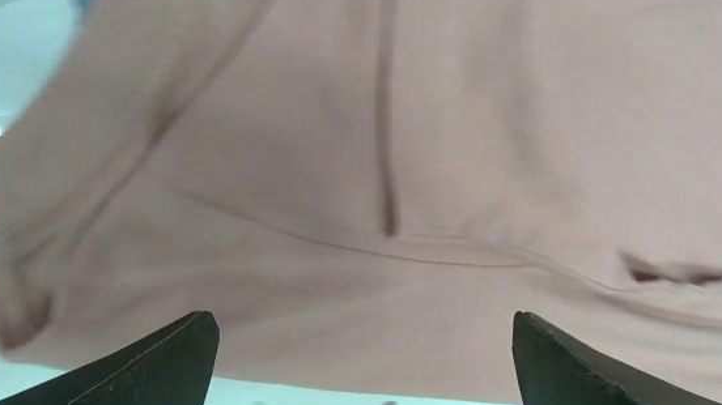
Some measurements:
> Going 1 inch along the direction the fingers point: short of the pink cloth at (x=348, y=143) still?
Yes.
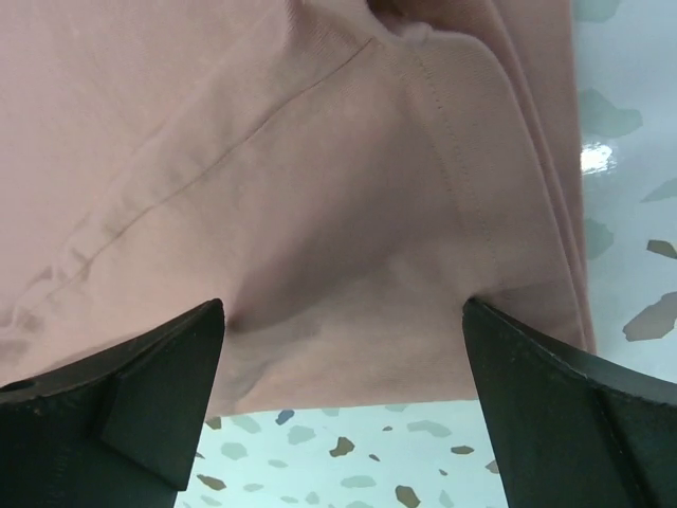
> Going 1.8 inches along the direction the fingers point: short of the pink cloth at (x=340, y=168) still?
No.
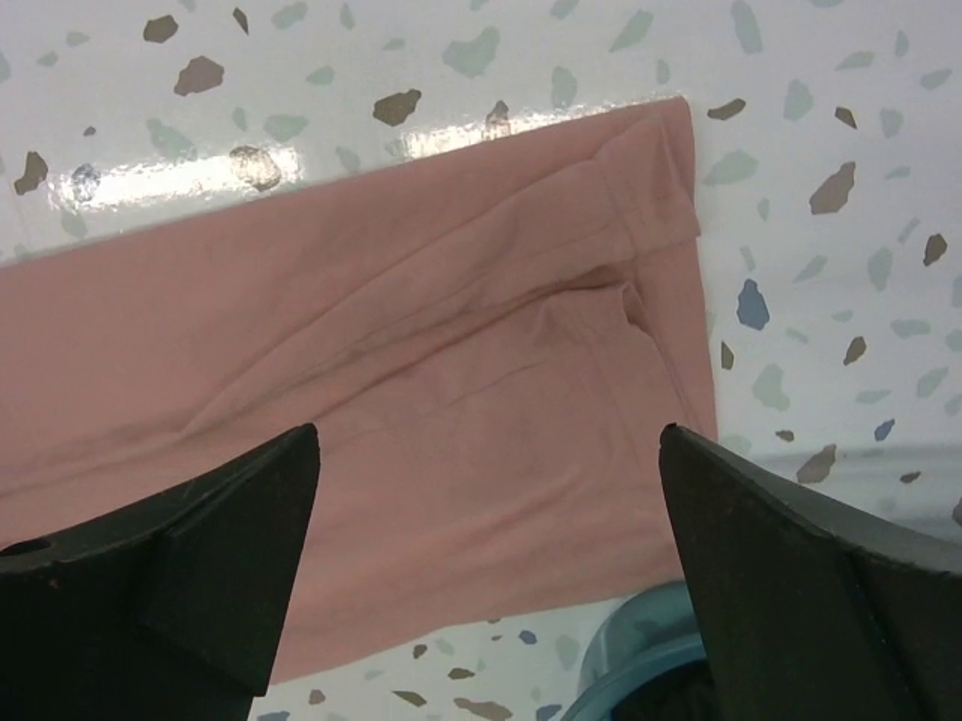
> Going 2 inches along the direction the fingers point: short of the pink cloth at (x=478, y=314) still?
Yes.
